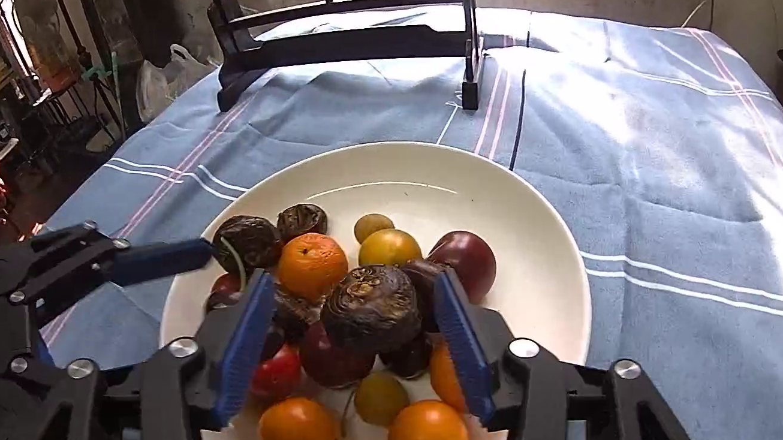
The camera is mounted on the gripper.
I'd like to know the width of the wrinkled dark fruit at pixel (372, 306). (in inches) approximately 1.7 inches
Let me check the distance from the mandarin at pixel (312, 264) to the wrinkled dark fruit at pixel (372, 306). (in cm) approximately 7.2 centimeters
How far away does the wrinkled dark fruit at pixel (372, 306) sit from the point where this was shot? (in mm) approximately 149 millimeters
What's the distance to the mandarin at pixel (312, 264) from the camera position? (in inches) approximately 8.4 inches
